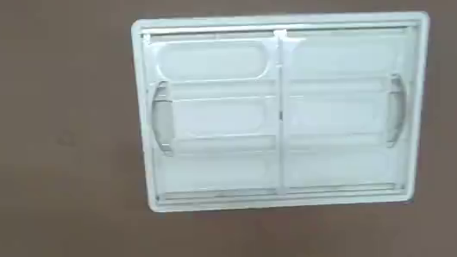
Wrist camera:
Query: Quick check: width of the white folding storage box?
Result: About 11.0 inches across.
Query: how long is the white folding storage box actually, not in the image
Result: My estimate is 16.5 inches.
